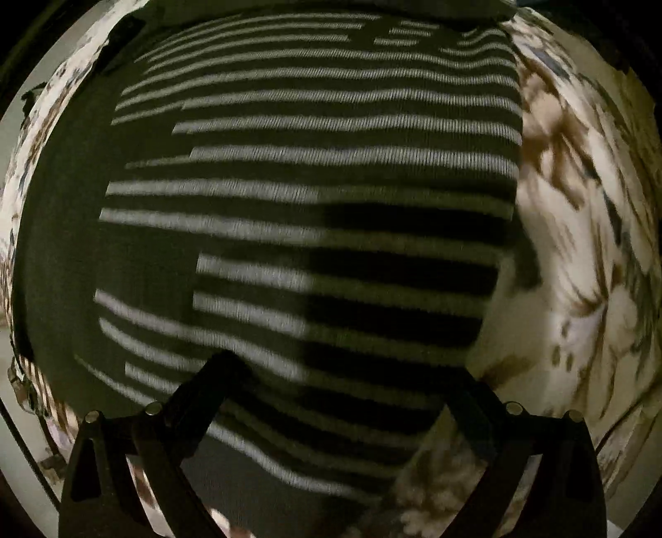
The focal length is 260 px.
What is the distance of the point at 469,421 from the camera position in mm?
69

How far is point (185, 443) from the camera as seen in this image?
0.204ft

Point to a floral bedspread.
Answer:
(579, 248)
